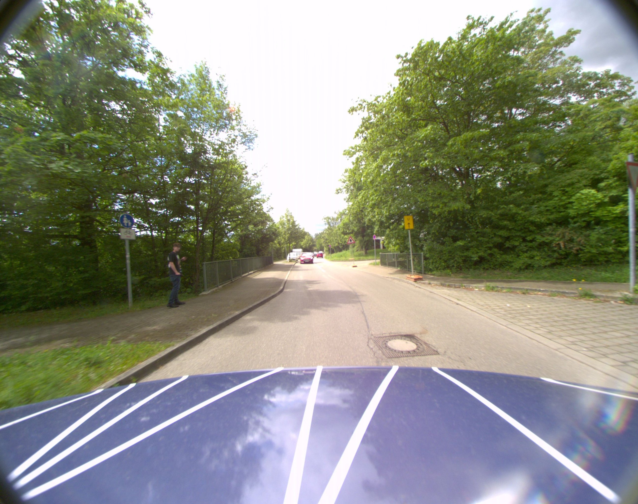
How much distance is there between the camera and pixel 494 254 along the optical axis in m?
9.55

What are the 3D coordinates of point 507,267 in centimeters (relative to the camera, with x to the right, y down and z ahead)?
(792, 56, 948)

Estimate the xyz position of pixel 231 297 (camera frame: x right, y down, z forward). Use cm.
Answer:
(-325, 157, 819)

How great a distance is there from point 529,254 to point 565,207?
2.12 metres

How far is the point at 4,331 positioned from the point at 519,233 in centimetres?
1666

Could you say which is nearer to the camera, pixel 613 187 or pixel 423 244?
pixel 613 187

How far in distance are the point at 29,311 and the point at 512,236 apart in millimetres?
17118

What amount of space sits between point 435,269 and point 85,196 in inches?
552

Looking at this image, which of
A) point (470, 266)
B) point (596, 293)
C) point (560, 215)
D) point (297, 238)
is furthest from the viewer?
point (297, 238)

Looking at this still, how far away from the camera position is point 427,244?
11.4 meters

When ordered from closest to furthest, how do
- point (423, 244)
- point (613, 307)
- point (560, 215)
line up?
point (613, 307)
point (560, 215)
point (423, 244)

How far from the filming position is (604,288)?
6364 millimetres

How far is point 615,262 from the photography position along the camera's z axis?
23.8 ft

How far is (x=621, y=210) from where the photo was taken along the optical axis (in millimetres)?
6920

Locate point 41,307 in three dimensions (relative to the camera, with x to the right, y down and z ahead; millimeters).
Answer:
(-8951, 1698, 7190)

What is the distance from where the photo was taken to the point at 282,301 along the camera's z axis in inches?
306

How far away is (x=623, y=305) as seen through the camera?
16.1ft

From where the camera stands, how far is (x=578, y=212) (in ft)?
25.1

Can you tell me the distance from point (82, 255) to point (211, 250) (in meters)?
5.17

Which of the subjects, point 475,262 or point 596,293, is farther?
point 475,262

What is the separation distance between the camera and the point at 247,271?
1506 cm

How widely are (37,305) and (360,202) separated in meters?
14.0

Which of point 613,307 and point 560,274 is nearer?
point 613,307
